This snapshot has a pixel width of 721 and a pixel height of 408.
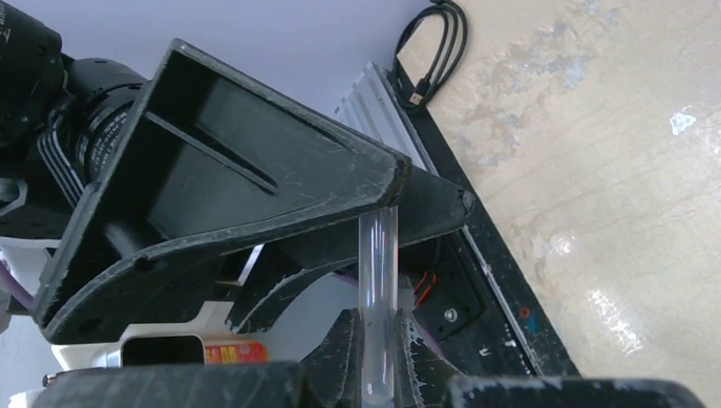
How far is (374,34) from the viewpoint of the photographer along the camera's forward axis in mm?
624

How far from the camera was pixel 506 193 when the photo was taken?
1.468 feet

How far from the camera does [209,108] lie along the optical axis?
0.466 ft

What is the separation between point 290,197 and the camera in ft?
0.40

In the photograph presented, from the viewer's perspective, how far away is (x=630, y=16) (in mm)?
376

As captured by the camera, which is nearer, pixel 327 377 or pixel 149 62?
pixel 327 377

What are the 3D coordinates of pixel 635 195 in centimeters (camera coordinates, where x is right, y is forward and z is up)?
(22.0, 35.0, 0.7)

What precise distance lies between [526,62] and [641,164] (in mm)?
163

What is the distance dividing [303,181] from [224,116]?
0.04 meters

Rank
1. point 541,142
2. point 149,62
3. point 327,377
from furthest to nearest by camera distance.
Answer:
point 149,62 > point 541,142 > point 327,377

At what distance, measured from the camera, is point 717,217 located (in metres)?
0.30

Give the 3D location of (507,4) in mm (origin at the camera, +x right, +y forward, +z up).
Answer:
(161, 486, 218)

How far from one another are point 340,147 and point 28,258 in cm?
33.8

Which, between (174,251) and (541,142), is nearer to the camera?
(174,251)

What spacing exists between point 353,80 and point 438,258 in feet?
1.05

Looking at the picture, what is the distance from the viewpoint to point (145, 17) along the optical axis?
0.52 m

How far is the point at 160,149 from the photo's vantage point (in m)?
0.14

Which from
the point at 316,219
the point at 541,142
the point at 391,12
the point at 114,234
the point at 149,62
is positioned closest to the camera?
the point at 316,219

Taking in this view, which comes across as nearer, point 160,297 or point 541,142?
point 160,297

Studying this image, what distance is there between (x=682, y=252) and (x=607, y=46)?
190mm

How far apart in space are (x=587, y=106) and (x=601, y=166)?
0.06 metres

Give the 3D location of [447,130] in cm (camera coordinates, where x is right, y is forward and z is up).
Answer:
(10.2, 52.6, 8.5)

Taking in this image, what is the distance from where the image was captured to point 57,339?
0.469 ft
